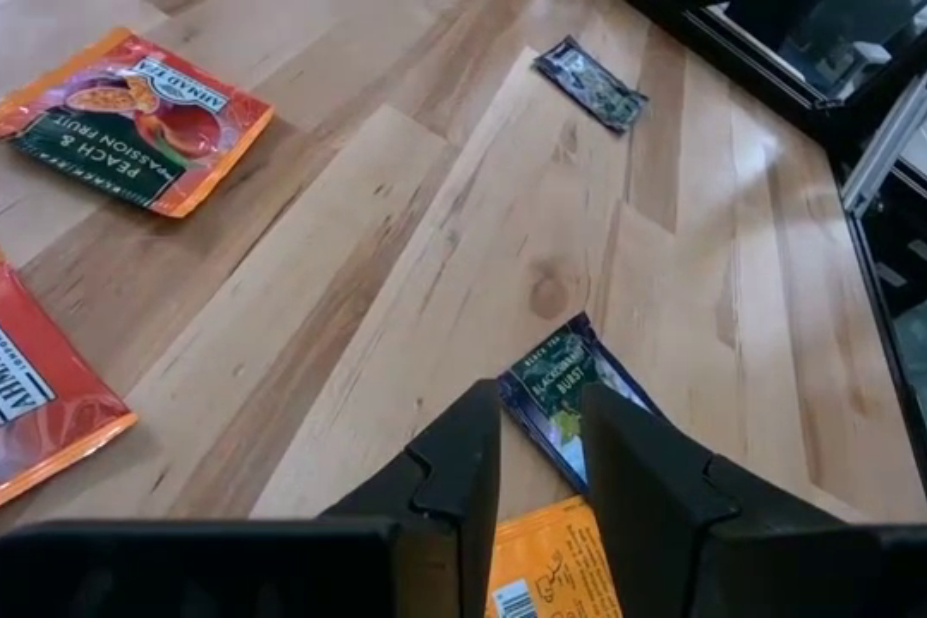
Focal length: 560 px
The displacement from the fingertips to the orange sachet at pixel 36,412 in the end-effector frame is 123 millimetres left, 13 millimetres down and 21 millimetres forward.
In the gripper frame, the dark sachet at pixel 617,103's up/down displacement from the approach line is 61 millimetres up.
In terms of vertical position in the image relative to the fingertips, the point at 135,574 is further down.
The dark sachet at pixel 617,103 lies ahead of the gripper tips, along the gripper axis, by 316 millimetres.
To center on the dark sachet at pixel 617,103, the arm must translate right.
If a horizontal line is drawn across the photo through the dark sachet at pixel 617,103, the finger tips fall below it.
